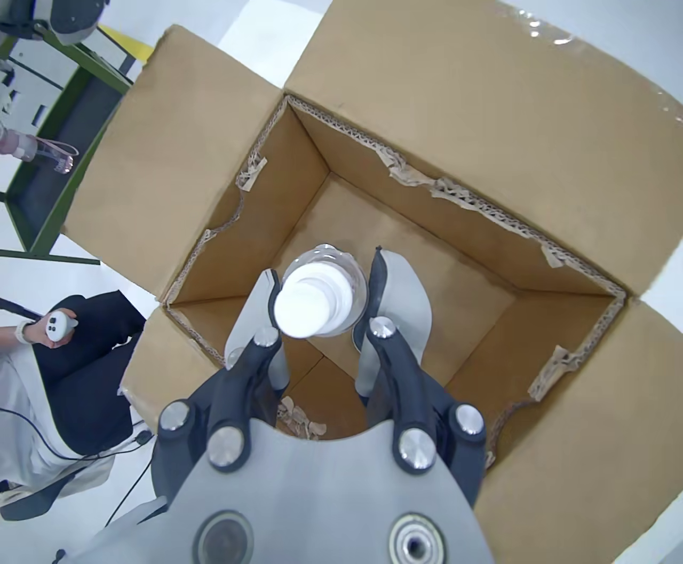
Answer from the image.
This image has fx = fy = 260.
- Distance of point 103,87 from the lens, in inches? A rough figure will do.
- around 28 in
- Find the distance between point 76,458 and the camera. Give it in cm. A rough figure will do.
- around 58 cm
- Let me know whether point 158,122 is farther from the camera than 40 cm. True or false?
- false
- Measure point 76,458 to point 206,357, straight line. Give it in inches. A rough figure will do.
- around 30 in
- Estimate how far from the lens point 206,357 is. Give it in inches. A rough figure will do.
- around 9 in
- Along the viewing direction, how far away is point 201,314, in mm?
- around 267 mm
